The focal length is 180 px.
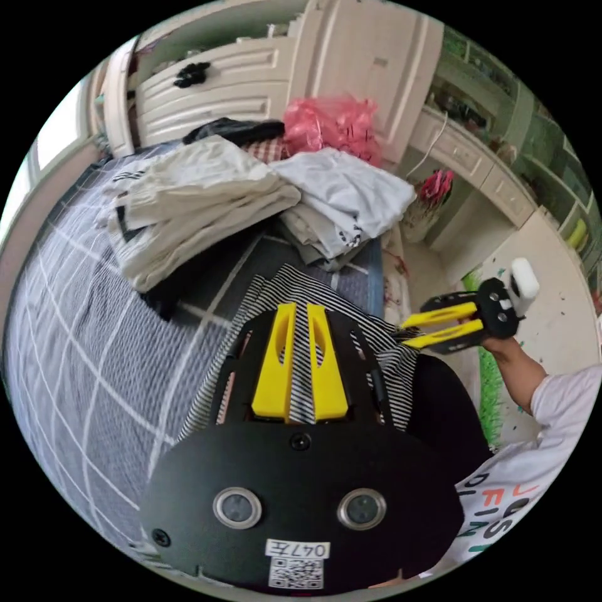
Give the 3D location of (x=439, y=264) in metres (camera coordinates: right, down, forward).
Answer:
(1.220, -0.375, 1.268)

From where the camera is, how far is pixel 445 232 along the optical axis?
3.752ft

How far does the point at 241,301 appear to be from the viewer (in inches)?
10.34

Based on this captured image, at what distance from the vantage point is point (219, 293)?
10.30 inches

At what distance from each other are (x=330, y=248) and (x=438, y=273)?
1445 mm

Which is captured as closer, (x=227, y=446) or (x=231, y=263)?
(x=227, y=446)

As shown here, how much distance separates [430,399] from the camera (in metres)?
0.225

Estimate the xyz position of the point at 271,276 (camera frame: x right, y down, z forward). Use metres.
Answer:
(-0.052, -0.052, 0.290)

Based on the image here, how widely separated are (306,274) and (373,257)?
158mm

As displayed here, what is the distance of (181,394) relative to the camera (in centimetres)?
18.6

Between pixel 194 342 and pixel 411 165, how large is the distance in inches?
38.85

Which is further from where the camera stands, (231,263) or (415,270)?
(415,270)

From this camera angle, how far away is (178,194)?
0.167 metres

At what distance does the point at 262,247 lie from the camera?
0.317 metres

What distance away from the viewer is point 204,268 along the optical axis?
0.249 m

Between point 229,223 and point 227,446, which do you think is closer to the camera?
point 227,446

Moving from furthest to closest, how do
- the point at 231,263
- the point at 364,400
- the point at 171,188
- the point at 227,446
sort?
1. the point at 231,263
2. the point at 171,188
3. the point at 364,400
4. the point at 227,446

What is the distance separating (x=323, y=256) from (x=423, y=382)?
283 mm

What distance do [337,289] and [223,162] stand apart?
1.023 ft

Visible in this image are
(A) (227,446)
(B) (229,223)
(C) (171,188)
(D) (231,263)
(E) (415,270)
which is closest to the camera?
(A) (227,446)

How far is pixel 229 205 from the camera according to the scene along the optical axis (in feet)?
0.755

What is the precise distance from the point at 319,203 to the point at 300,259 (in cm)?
10.7

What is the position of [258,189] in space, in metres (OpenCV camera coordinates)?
(-0.070, -0.182, 0.234)
